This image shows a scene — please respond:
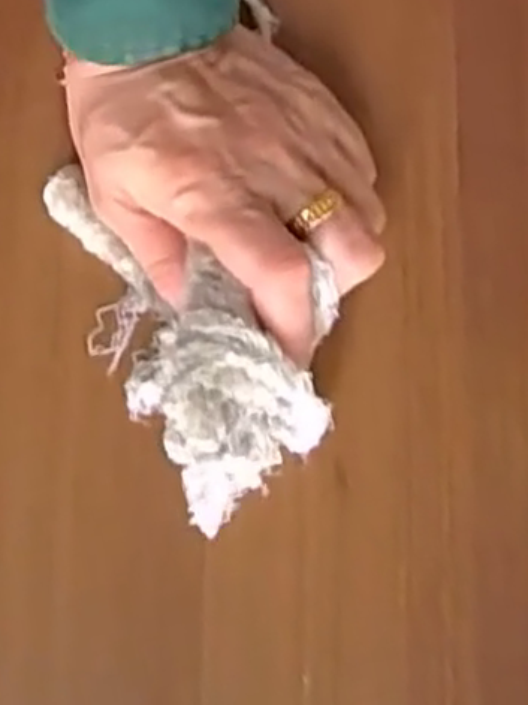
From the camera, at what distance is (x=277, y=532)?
0.34 m

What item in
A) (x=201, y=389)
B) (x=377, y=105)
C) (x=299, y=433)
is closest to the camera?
(x=201, y=389)

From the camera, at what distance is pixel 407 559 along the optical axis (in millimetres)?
344

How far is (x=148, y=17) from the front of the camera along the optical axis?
0.32 m

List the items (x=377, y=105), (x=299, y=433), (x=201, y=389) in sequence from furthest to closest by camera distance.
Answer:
(x=377, y=105) → (x=299, y=433) → (x=201, y=389)

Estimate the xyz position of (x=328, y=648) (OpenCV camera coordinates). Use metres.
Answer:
(0.019, 0.090, 0.336)

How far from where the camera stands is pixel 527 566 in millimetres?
345

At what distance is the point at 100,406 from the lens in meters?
0.35

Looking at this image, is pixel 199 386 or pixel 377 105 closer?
pixel 199 386

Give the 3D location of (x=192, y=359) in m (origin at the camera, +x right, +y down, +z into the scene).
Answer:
(-0.021, 0.002, 0.304)

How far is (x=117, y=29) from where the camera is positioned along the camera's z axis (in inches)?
12.55

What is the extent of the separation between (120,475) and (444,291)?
0.409ft

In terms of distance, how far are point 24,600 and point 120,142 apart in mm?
143

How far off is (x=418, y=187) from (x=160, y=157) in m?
0.10

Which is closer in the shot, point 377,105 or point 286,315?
point 286,315

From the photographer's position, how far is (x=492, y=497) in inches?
13.76

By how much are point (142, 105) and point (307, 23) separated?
0.322 feet

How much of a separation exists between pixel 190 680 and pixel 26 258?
0.14 metres

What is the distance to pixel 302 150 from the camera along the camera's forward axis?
1.084 ft

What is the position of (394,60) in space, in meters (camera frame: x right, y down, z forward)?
(0.047, -0.106, 0.385)

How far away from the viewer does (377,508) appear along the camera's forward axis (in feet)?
1.14
